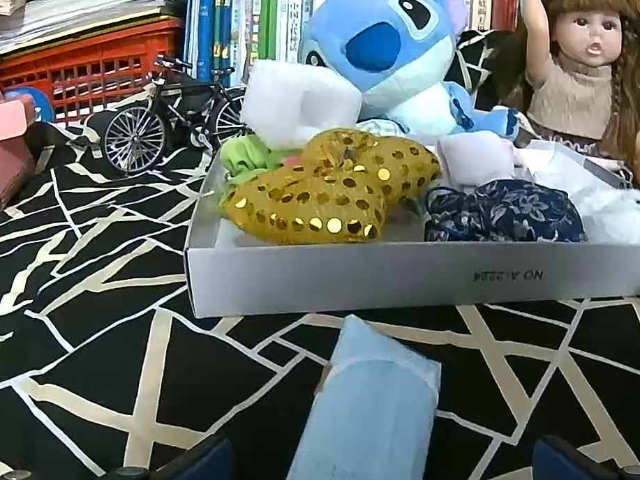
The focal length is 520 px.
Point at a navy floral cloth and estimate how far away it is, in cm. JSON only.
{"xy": [502, 215], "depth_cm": 26.5}
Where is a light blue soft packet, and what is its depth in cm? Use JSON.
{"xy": [363, 435], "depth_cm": 15.0}
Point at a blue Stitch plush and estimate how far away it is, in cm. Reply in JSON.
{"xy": [384, 51], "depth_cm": 38.3}
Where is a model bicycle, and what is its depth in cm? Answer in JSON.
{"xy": [167, 114], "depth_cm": 42.6}
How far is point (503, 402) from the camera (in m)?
0.194
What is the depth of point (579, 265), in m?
0.248
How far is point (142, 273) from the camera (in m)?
0.258
